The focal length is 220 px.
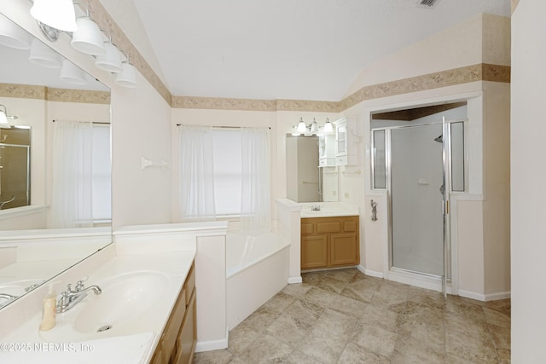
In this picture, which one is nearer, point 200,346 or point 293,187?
point 200,346

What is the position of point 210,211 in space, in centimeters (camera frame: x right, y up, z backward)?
(-90, -43, -316)

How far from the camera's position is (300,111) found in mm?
3471

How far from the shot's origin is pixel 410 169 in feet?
9.30

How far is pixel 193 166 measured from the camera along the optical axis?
3.13 m

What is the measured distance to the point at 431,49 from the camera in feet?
8.11

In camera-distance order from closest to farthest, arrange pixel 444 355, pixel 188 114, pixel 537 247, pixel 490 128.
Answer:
pixel 537 247 < pixel 444 355 < pixel 490 128 < pixel 188 114

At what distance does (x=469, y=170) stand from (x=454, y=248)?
87 centimetres

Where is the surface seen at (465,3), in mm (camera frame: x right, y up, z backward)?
(1822, 1688, -2084)

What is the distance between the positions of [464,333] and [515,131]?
179 centimetres

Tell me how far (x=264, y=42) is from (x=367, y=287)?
9.97 ft

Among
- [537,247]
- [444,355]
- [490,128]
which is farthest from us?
[490,128]

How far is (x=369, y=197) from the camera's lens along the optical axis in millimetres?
2883

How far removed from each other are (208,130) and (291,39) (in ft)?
5.19

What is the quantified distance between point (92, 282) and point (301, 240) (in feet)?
7.27

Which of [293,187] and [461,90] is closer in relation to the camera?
[461,90]

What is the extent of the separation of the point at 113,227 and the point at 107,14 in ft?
4.71

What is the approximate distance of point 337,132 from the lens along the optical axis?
10.8 ft

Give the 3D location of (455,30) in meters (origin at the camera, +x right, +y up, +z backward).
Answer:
(1.94, 1.61, -2.33)

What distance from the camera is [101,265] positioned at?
1316 mm

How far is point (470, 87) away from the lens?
2.31 meters

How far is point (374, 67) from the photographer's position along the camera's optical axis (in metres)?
2.84

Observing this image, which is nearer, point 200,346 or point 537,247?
point 537,247
